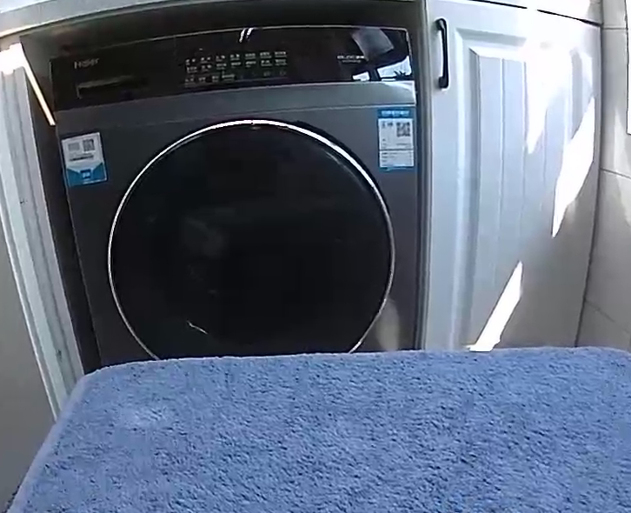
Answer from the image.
### camera-to-spot at (60,397) minus camera-to-blue-towelled worktop at (342,495)?
A: 0.536 m B: 0.303 m C: 0.171 m
A

### Tell which is farther away: the spot at (174,378) or the spot at (256,420).
A: the spot at (174,378) B: the spot at (256,420)
A

### For this image, determine the depth of the spot at (174,369).
A: 0.777 m B: 0.493 m
B

